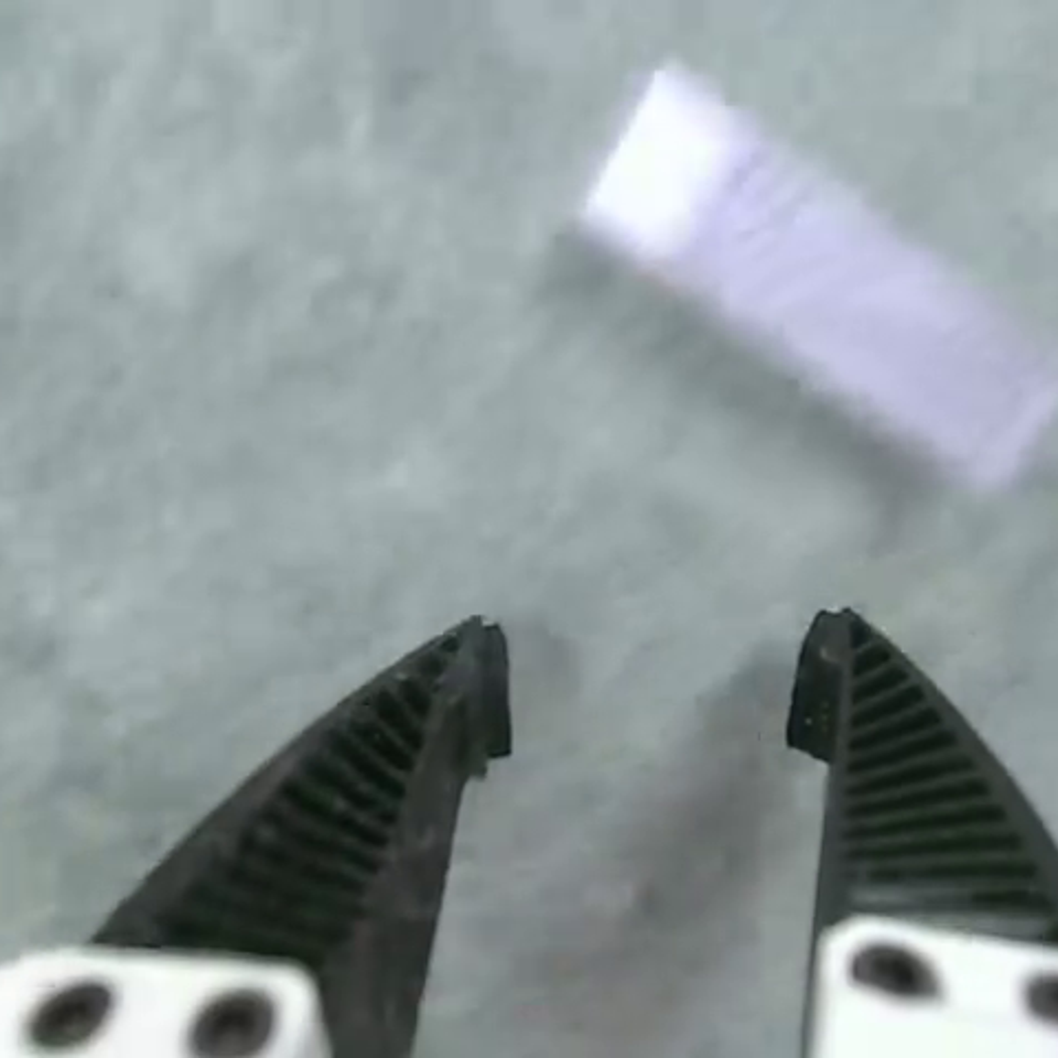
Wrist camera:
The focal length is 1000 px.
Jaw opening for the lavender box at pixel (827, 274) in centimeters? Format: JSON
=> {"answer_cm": 2.1}
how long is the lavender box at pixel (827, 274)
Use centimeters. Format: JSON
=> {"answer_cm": 6.7}
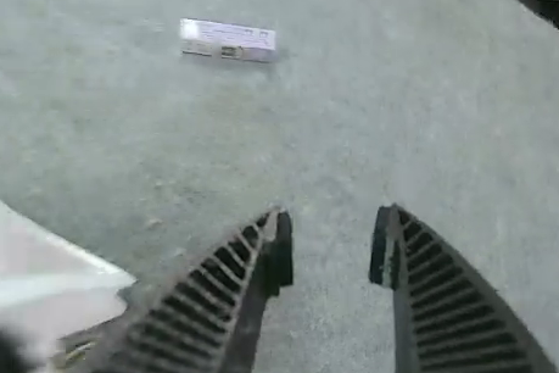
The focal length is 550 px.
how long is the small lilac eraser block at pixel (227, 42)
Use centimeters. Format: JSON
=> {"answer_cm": 6.2}
